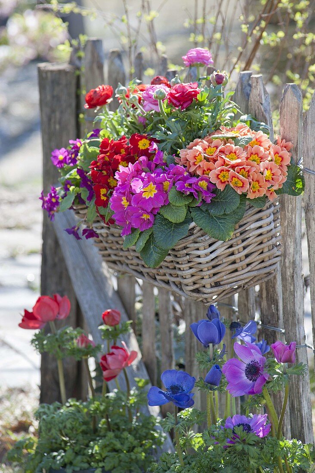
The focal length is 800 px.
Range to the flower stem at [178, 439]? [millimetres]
approximately 1323 millimetres
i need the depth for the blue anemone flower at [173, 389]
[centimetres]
approximately 128 centimetres
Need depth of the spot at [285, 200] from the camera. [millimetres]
approximately 1475 millimetres
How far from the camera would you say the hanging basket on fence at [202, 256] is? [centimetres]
approximately 128 centimetres
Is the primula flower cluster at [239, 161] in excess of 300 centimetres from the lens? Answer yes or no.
no
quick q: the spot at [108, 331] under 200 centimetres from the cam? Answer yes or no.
yes
